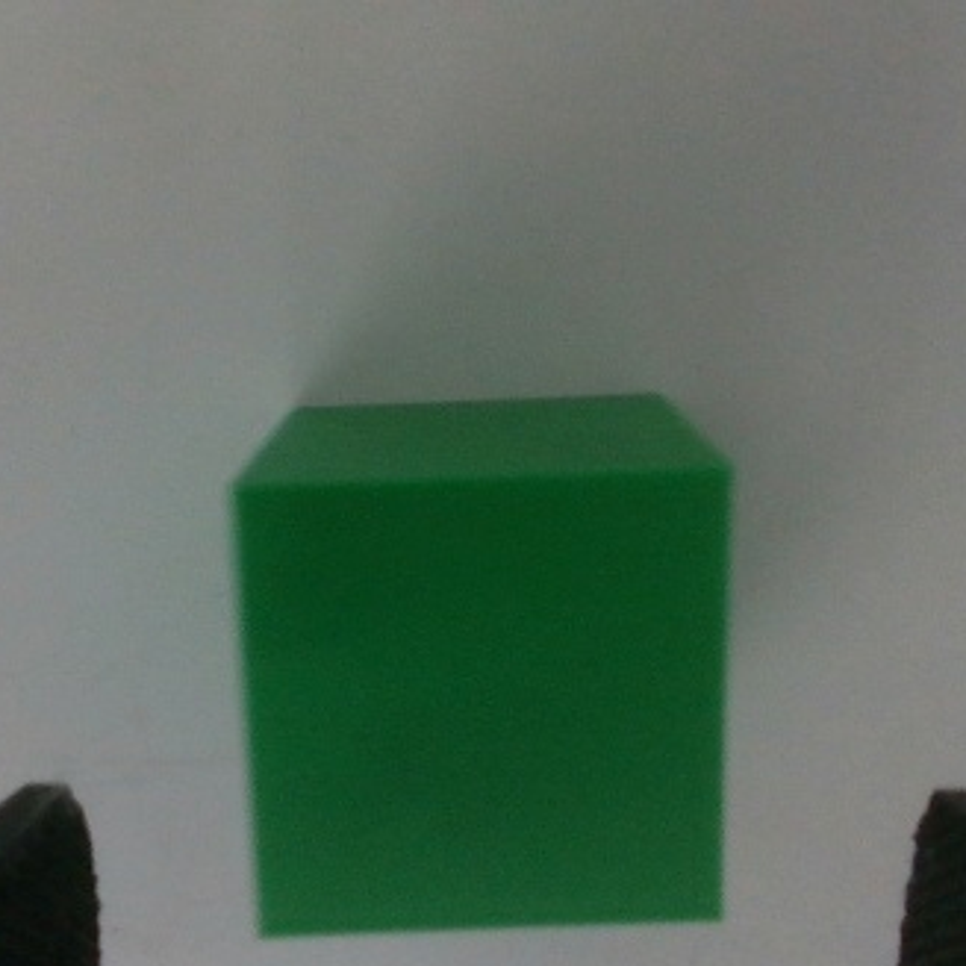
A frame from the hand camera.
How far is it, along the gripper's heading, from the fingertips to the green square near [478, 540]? 0.028 meters.
